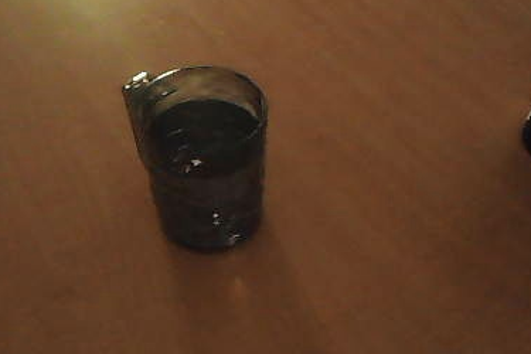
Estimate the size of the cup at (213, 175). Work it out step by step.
True size ≈ 12.0 cm
Opposite edges: (187, 68), (231, 245)
Apparent size = √((231 − 187)² + (245 − 68)²) = 182 px
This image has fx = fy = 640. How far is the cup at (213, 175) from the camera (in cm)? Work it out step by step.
Depth = focal length × true size ÷ apparent size = 640 × 12.0 ÷ 182 = 42.2 cm
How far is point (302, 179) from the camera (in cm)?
48.4
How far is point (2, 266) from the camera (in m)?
0.432
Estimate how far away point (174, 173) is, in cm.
38.2
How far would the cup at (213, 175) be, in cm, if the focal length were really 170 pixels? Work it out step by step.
Depth = focal length × true size ÷ apparent size = 170 × 12.0 ÷ 182 = 11.2 cm
